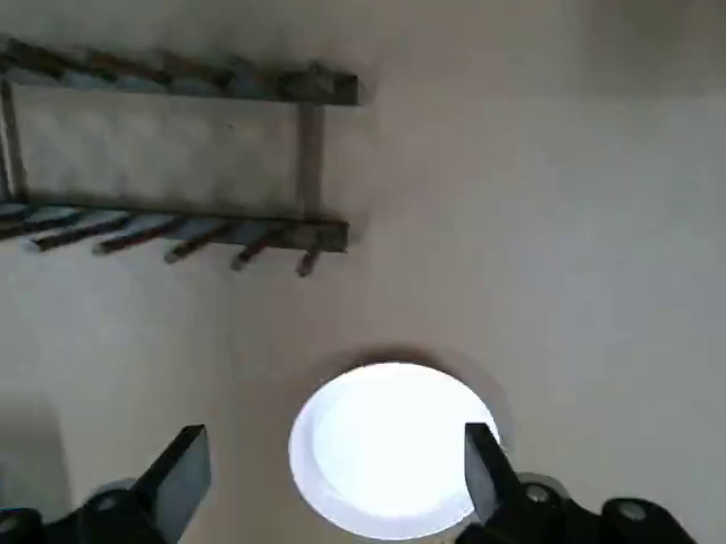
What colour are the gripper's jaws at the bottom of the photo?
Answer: Black
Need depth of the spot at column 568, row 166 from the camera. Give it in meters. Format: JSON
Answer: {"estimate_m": 0.33}
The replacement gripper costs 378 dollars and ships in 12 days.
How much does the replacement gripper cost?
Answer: 378 dollars
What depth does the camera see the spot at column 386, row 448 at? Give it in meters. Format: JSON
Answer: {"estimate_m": 0.40}
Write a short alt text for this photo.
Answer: A gripper's view of a bright, round white object and a rack with rows of pegs on a pale surface.
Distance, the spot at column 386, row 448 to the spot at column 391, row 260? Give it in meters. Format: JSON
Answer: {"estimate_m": 0.18}
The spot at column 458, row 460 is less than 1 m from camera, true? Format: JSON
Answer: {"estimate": true}
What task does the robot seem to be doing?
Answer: It seems to be handling a round white plate near a pegged rack, perhaps to put it in the rack.
